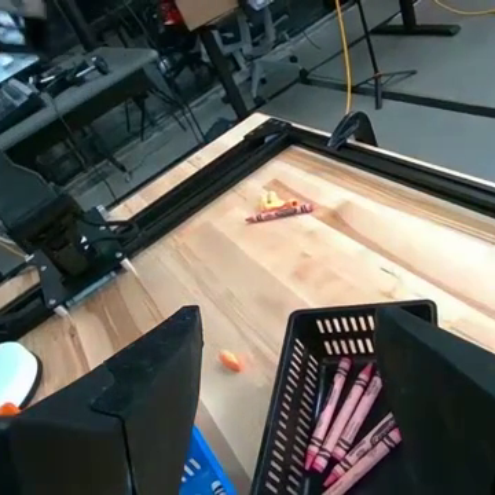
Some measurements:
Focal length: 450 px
Of the two sideways gaps around the black basket located at [329, 336], is the gap to the left border the smaller one?

no

Measuring sideways from the black basket located at [329, 336], which edge of the frame, right or left, could a ruler reach in the shortest distance?

right

